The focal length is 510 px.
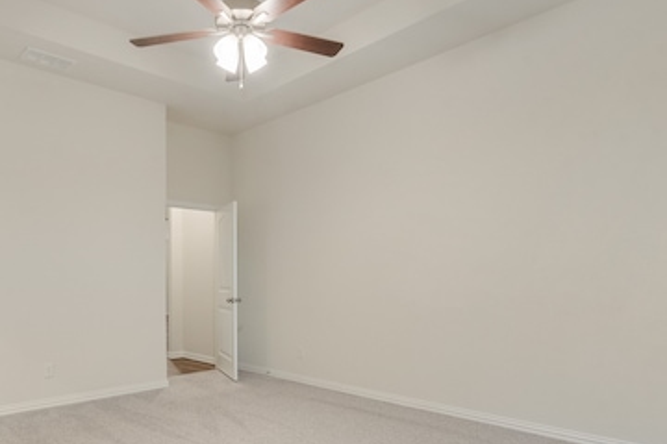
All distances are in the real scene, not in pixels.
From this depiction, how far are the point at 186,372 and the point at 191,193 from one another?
2.25m

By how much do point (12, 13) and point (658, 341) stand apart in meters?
5.01

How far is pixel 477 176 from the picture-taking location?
4.47 metres

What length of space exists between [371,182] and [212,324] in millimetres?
3294

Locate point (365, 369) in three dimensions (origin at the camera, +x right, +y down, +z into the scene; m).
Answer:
(0.30, 1.46, 5.00)

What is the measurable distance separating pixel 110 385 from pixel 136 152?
7.71ft

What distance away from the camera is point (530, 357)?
4023 mm

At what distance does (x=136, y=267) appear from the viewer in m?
4.93

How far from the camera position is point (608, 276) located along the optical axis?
3.77m

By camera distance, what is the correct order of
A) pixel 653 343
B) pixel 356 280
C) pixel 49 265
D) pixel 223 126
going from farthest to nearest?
1. pixel 223 126
2. pixel 356 280
3. pixel 49 265
4. pixel 653 343

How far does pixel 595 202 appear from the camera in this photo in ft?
12.7

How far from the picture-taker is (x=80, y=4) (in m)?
4.01

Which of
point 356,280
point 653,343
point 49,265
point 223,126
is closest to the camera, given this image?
point 653,343

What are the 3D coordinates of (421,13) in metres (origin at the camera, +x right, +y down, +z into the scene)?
(0.60, -1.50, 4.16)

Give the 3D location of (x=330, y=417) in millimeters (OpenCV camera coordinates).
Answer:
(-33, 1643, 4161)

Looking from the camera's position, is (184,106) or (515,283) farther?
(184,106)

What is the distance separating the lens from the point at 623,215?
3.76 m

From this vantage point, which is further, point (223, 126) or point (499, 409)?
point (223, 126)

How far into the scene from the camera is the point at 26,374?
3956mm

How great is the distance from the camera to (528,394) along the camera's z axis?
400 cm

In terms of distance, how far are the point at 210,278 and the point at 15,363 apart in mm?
3374

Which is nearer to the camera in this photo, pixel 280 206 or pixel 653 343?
pixel 653 343

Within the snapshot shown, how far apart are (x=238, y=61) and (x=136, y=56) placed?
1.67 metres
